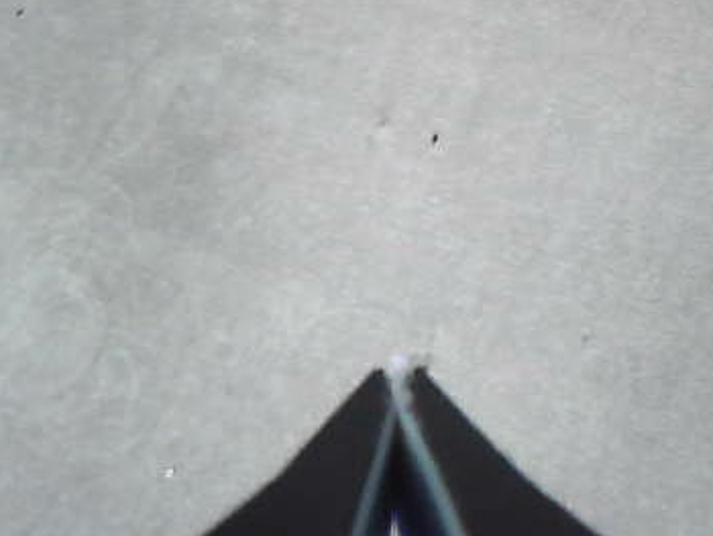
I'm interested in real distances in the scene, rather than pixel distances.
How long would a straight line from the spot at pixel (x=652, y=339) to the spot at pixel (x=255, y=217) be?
Approximately 6.6 in.
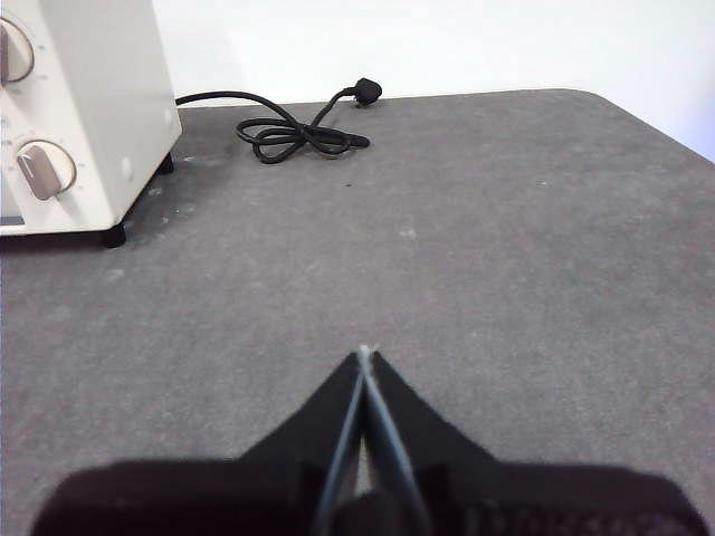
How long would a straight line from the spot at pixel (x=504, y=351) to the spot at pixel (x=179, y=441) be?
Approximately 7.3 in.
